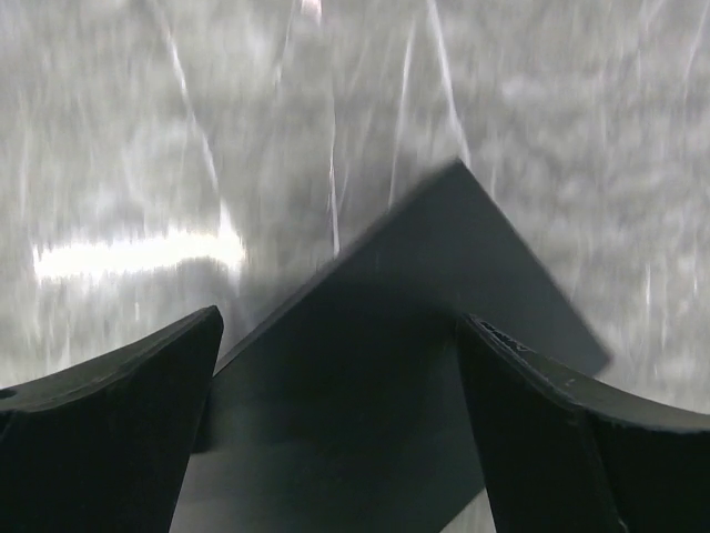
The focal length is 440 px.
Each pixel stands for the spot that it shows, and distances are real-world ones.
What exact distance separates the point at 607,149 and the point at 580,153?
0.013 metres

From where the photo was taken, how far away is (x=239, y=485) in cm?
15.9

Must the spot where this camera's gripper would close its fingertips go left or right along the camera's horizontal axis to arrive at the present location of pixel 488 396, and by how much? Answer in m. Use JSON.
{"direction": "right", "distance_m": 0.041}

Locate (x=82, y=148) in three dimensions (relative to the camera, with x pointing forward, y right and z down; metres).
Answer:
(0.152, -0.096, -0.043)

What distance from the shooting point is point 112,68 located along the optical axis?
0.499 feet

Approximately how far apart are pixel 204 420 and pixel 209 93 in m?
0.119

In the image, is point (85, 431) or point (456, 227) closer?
point (85, 431)

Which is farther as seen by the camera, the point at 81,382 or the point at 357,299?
the point at 357,299

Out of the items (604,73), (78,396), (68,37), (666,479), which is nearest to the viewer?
(666,479)

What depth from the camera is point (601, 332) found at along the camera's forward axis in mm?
190

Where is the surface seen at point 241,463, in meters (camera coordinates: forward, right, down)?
(0.159, -0.041, 0.071)

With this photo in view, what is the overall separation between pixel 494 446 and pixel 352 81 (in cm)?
13.4

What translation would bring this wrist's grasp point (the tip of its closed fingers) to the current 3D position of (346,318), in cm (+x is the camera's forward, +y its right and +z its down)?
(1.4, 0.3, 0.1)

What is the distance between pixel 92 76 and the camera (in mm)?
151

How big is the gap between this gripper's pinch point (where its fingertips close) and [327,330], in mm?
15

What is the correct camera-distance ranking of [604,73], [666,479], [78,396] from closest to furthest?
[666,479] → [78,396] → [604,73]

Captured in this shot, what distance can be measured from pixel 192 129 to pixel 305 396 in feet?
0.350

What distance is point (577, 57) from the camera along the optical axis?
0.179m

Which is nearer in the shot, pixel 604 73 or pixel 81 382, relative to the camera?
pixel 81 382

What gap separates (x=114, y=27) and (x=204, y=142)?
1.94 inches

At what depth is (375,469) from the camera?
6.50 inches

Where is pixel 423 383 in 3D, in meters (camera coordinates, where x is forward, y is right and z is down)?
(0.166, 0.027, 0.044)

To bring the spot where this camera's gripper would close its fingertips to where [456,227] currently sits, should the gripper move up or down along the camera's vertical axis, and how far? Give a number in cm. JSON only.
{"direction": "up", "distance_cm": 3.4}

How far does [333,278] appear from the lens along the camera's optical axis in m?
0.163

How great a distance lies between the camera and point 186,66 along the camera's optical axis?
15.6 cm

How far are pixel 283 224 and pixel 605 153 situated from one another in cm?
14.0

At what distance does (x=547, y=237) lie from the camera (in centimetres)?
18.3
